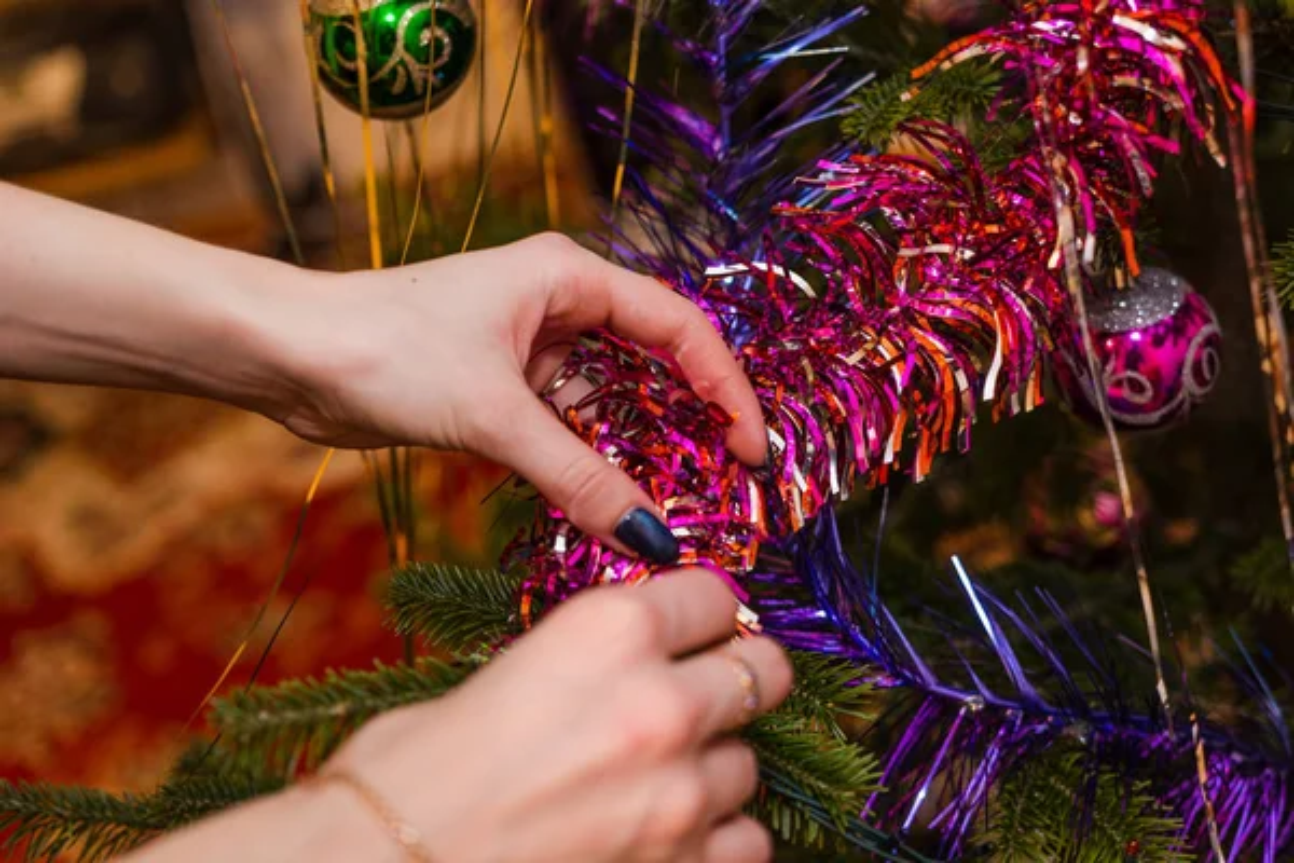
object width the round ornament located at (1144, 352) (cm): 6
